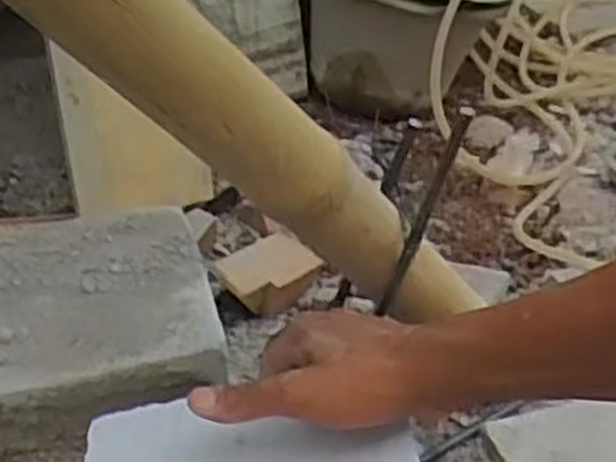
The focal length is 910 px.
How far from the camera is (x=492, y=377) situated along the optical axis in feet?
1.482

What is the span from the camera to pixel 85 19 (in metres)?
0.396

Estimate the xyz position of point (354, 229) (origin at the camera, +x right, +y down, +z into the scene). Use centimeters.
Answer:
(2.7, -0.1, 54.7)

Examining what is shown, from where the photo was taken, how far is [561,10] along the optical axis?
1.321m

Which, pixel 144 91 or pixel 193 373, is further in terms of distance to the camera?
pixel 193 373

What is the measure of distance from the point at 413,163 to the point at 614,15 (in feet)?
1.528

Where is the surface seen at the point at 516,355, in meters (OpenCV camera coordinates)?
(0.097, 0.059, 0.442)

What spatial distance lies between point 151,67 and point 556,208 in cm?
65.0

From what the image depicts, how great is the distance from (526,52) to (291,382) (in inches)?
34.90

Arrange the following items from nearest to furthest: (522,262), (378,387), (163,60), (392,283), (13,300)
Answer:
(163,60) → (378,387) → (392,283) → (13,300) → (522,262)

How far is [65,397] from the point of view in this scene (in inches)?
27.03

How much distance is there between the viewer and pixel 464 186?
100.6 cm

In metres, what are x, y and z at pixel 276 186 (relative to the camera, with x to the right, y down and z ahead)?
(-0.017, -0.024, 0.500)

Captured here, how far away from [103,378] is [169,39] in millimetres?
343

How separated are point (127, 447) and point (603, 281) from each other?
0.976ft

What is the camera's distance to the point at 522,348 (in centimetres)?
44.1

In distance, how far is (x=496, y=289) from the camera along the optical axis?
85.5 cm

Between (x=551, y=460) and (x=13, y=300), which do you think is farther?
(x=13, y=300)

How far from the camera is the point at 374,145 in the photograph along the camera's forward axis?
1.084 m

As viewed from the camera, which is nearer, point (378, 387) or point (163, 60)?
point (163, 60)

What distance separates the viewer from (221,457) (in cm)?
52.8

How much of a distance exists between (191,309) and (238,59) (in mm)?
311

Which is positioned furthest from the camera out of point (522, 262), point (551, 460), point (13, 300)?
point (522, 262)
